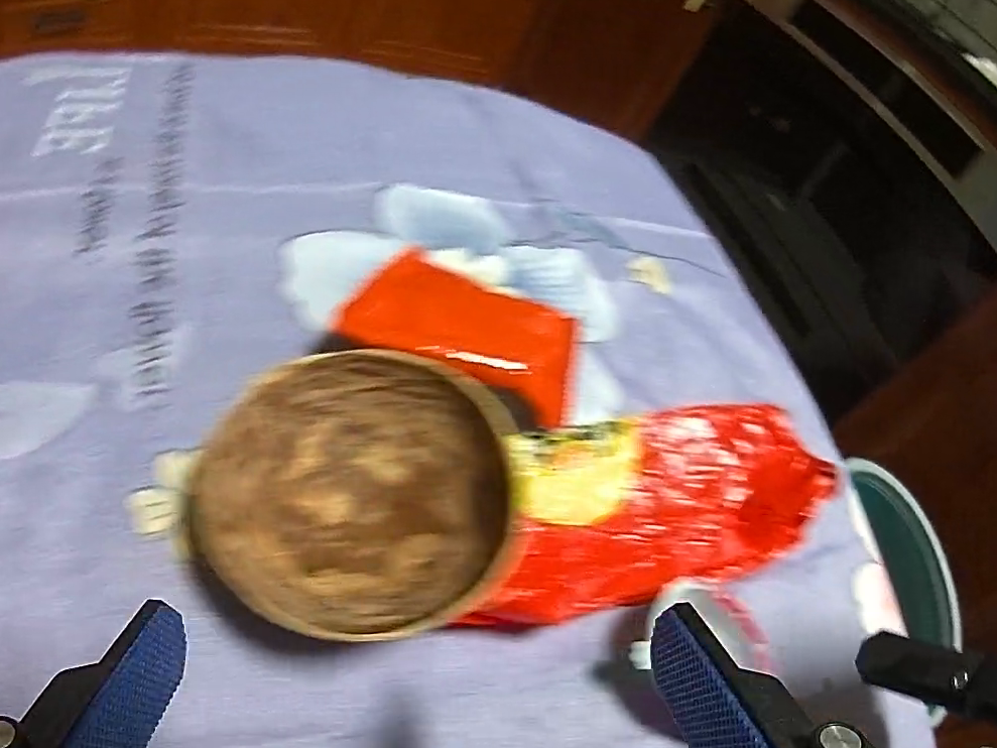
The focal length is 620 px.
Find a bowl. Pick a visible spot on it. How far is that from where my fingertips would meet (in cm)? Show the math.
Where the fingertips would meet: pixel (414, 605), depth: about 13.1 cm
Bowl: pixel (350, 496), depth: about 21.5 cm
Ahead = object depth - fingertip depth = 21.5 - 13.1 = 8.4 cm
Right of the fingertips: about -2.2 cm
Down from the fingertips: about -1.6 cm
Total distance = sqrt(ahead^2 + right^2 + down^2) = sqrt(8.4^2 + (-2.2)^2 + (-1.6)^2) = 8.8 cm
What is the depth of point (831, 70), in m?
0.570
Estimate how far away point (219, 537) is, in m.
0.174
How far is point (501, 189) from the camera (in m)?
0.348
